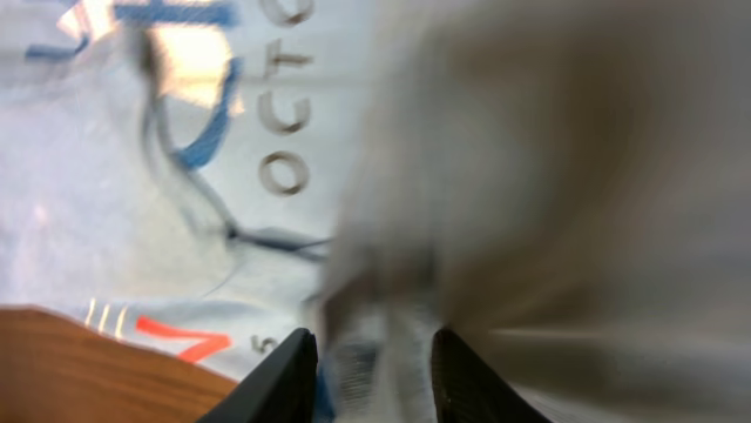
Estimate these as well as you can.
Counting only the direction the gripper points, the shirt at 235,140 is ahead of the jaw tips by 1.9in.
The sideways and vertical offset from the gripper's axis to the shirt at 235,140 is 1.7in left and 1.6in up.
